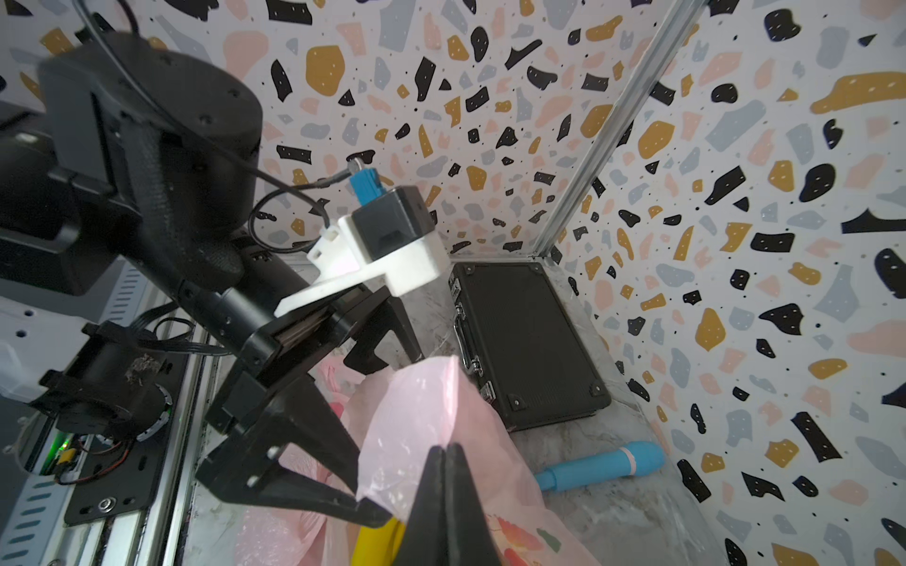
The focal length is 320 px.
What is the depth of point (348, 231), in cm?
15.4
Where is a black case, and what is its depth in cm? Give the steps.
Location: (525, 344)
Opposite edges: (474, 262), (558, 421)
Span in the image = √((558 − 474)² + (421 − 262)²) = 180 px
Physical span ≈ 29.9 cm
Distance = focal length × physical span ÷ span in the image = 320 × 29.9 ÷ 180 = 53.2 cm
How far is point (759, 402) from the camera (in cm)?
45.0
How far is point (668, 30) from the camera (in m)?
0.512
